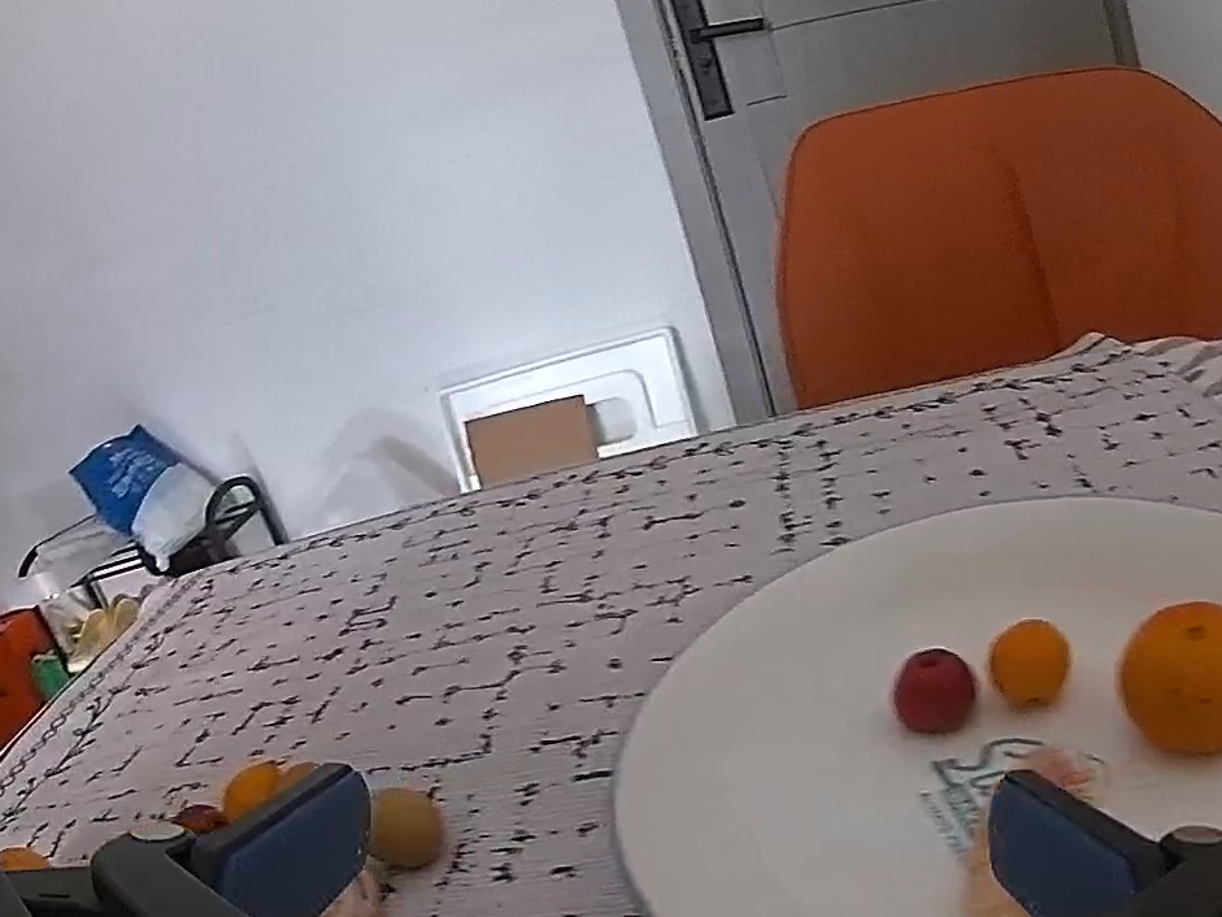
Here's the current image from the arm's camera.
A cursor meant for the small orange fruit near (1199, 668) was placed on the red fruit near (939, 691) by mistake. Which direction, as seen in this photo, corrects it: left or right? Right
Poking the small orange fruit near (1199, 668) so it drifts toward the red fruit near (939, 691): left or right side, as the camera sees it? Right
